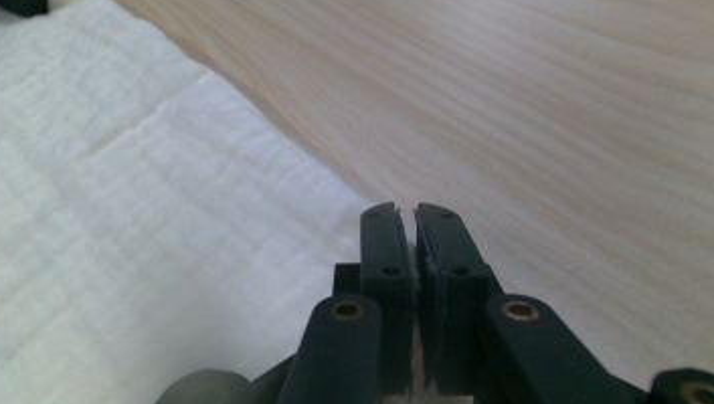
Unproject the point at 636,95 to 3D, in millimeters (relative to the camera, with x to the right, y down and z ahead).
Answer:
(87, -33, 135)

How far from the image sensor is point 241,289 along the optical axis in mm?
126

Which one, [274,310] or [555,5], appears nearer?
[274,310]

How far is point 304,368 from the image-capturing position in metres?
0.06

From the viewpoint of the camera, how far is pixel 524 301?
0.07 meters

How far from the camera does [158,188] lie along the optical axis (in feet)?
0.50

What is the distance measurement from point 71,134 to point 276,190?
9.7 centimetres

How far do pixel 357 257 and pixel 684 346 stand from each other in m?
0.08

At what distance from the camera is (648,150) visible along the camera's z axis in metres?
0.12

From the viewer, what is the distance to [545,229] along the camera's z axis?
11.8 cm

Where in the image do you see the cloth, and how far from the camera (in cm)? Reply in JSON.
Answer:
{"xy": [92, 223], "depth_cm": 15.0}

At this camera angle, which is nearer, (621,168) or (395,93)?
(621,168)

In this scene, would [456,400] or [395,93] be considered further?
[395,93]

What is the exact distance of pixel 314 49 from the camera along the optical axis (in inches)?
6.94

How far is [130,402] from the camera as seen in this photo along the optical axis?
11.4 cm

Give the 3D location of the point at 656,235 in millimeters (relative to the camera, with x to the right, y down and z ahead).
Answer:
(77, 9, 111)

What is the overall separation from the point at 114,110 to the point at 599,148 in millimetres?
179

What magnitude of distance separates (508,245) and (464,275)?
0.168 feet
